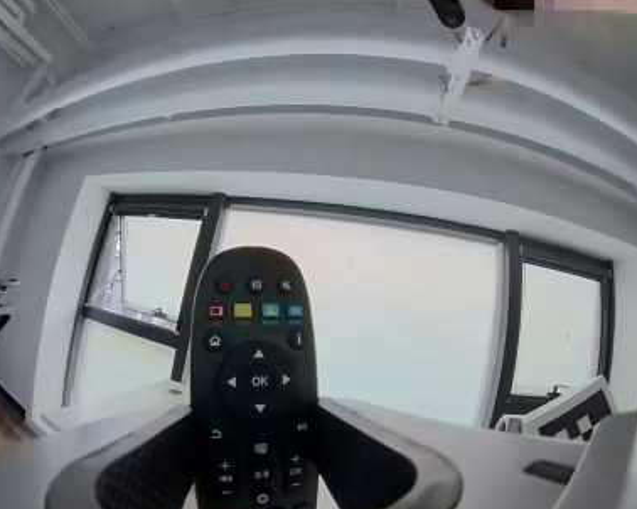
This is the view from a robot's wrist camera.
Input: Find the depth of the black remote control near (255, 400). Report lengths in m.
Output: Its depth is about 0.092 m.
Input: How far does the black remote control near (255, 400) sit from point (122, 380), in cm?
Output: About 172.7 cm apart.
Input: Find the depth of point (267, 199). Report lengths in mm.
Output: 1417 mm, roughly.
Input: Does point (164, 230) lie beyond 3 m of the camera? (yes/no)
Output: no
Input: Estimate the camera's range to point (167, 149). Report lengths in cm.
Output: The depth is 121.3 cm.
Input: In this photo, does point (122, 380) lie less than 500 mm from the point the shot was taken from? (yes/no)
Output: no
